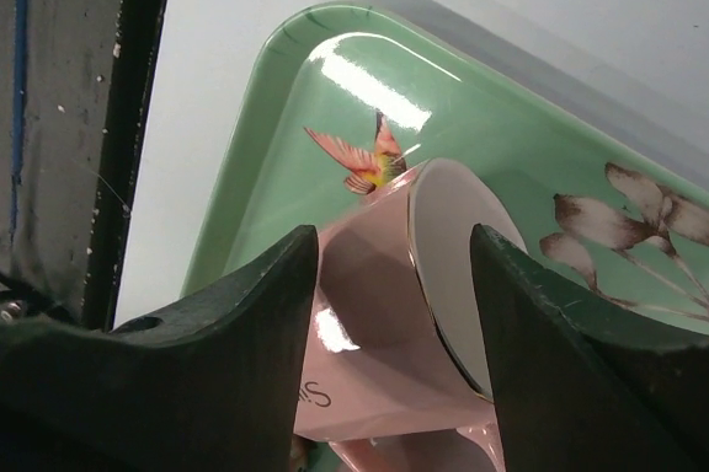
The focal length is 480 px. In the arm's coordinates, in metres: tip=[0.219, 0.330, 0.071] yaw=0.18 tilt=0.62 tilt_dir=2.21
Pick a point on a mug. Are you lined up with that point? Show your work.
Mug: at (395, 364)
Where the gripper would land if lowered vertically: (392, 234)
Gap right in the picture ≈ 0.008 m
Gap up in the picture ≈ -0.027 m
Picture right, in the arm's axes = (cos(yaw), sin(yaw)) = (cos(0.18), sin(0.18)) = (0.984, 0.179)
Picture up, in the arm's axes = (-sin(yaw), cos(yaw)) = (-0.179, 0.984)
Move = gap right · picture right + gap up · picture up = 0.008 · (0.984, 0.179) + (-0.027) · (-0.179, 0.984) = (0.013, -0.025) m
Goal = tip + move = (0.219, 0.330) + (0.013, -0.025) = (0.232, 0.305) m
Length of the move = √(0.013² + (-0.025)²) = 0.028 m
Lined up (within 0.02 m)? 0.028 ≥ 0.02, so no
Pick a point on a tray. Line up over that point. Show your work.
Tray: at (603, 214)
Where the gripper would land if lowered vertically: (392, 234)
Gap right in the picture ≈ 0.066 m
Gap up in the picture ≈ -0.007 m (as if seen from straight overhead; perspective puts the point's pixel above the landing spot)
Picture right, in the arm's axes = (cos(yaw), sin(yaw)) = (cos(0.18), sin(0.18)) = (0.984, 0.179)
Picture up, in the arm's axes = (-sin(yaw), cos(yaw)) = (-0.179, 0.984)
Move = gap right · picture right + gap up · picture up = 0.066 · (0.984, 0.179) + (-0.007) · (-0.179, 0.984) = (0.066, 0.005) m
Goal = tip + move = (0.219, 0.330) + (0.066, 0.005) = (0.285, 0.335) m
Length of the move = √(0.066² + 0.005²) = 0.066 m
Lined up before the move (within 0.02 m)? 0.066 ≥ 0.02, so no
